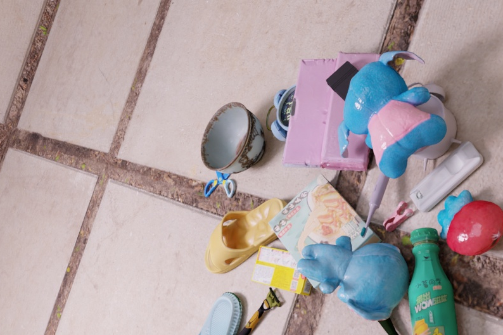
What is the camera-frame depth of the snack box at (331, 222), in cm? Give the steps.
Edge pixels: (319, 175), (378, 242)
Real span across the view ≈ 16.4 cm
Span in the image = √((378 - 319)² + (242 - 175)²) = 89 px
Focal length ≈ 580 px
Depth = focal length × real span / span in the image = 580 × 16.4 / 89 = 106.9 cm
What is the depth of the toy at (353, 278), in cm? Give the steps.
Edge pixels: (297, 268), (408, 268)
Real span across the view ≈ 17.7 cm
Span in the image = 408 - 297 = 111 px
Depth = focal length × real span / span in the image = 580 × 17.7 / 111 = 92.5 cm
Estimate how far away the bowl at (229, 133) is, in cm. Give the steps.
Edge pixels: (232, 102), (232, 174)
Real span across the view ≈ 15.9 cm
Span in the image = 174 - 102 = 72 px
Depth = focal length × real span / span in the image = 580 × 15.9 / 72 = 128.1 cm
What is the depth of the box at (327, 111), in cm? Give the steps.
Edge pixels: (340, 52), (339, 170)
Real span across the view ≈ 22.3 cm
Span in the image = √((340 - 339)² + (170 - 52)²) = 118 px
Depth = focal length × real span / span in the image = 580 × 22.3 / 118 = 109.6 cm
